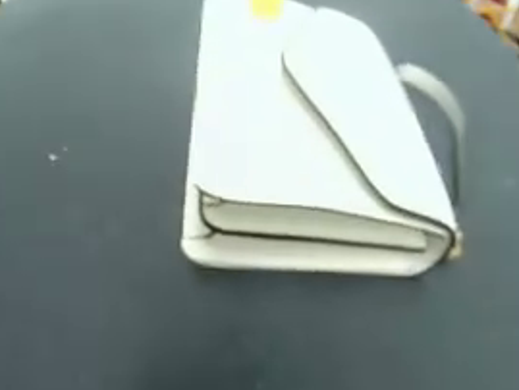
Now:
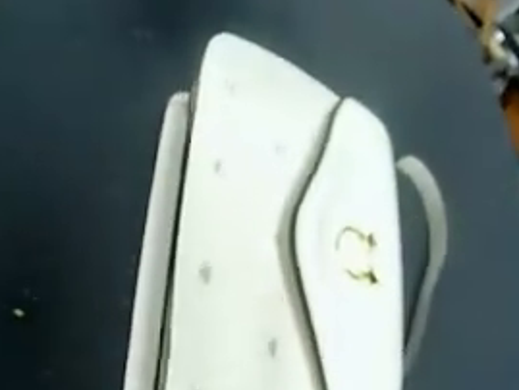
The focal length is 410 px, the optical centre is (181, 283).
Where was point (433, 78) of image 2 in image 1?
[437, 26]
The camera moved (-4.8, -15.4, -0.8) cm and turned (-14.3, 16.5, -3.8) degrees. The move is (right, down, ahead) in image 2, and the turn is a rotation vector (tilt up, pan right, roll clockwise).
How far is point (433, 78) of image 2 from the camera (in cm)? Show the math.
Match in image 1: (437, 26)
Lens distortion: too large to triangulate
Depth ≈ 35.5 cm
